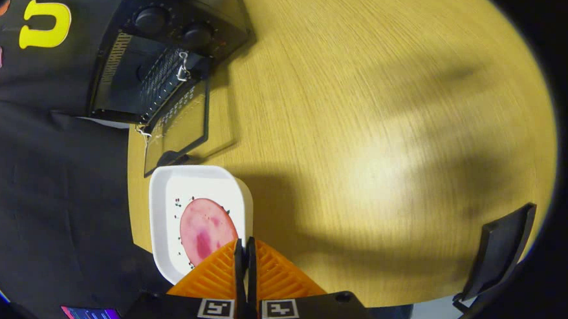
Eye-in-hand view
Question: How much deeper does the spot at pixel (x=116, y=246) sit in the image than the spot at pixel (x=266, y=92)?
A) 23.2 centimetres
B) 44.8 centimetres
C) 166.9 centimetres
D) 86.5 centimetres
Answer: B

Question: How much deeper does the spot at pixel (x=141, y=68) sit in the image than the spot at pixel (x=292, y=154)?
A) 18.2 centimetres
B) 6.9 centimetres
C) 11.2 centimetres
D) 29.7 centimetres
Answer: A

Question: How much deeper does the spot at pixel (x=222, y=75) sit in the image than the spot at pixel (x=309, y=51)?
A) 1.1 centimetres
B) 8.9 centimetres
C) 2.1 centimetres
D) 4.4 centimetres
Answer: B

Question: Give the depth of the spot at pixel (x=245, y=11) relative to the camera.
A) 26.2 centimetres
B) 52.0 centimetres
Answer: A

